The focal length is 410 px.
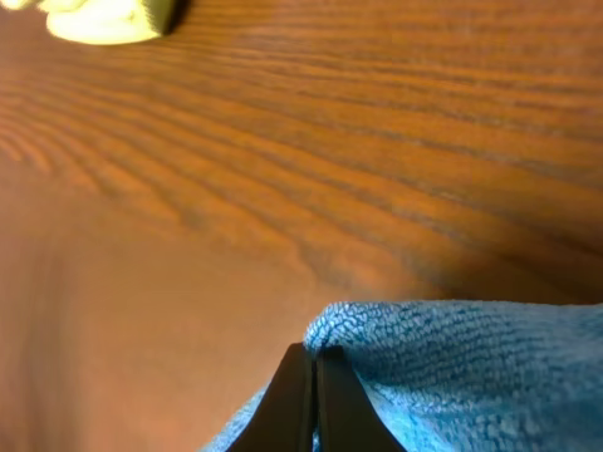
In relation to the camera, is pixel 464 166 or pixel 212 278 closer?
pixel 464 166

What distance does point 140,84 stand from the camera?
0.856ft

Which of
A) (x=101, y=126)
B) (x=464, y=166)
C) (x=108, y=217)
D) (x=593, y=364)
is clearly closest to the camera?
(x=593, y=364)

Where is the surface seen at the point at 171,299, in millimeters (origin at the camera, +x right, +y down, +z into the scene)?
(-67, 38, 210)

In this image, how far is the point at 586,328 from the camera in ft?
0.327

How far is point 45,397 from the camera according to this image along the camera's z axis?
10.34 inches

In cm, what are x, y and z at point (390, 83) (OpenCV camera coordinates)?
(3.5, -5.6, 16.0)

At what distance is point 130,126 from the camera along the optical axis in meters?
0.259

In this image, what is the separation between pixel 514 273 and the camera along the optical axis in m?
0.125

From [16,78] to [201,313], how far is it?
0.340 m

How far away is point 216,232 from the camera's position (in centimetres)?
20.0

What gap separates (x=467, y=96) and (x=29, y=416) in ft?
1.051

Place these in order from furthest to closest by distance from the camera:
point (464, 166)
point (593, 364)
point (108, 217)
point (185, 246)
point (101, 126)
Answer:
point (101, 126) → point (108, 217) → point (185, 246) → point (464, 166) → point (593, 364)

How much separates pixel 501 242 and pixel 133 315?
18.9cm

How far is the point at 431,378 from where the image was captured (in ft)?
0.307

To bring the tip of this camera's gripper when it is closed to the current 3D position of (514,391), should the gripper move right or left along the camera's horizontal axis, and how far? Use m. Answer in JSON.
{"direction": "right", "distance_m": 0.049}

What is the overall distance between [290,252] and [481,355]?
9.4 centimetres

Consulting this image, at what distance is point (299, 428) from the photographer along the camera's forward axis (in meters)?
0.063

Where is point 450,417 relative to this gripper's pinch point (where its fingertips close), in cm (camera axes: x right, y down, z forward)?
(3.5, 1.2, 0.3)

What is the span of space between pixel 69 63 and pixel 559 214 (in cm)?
35.5

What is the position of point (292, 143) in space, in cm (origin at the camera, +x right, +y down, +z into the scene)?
(-0.4, -3.7, 18.3)

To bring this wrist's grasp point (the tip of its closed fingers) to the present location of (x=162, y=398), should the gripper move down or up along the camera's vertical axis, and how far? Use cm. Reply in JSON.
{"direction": "down", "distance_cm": 5.1}

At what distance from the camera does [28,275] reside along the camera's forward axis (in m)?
0.304

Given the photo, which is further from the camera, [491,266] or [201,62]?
[201,62]

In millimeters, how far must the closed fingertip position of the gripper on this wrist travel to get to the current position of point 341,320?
15

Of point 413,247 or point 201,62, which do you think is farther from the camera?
point 201,62

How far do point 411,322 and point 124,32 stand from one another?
0.261m
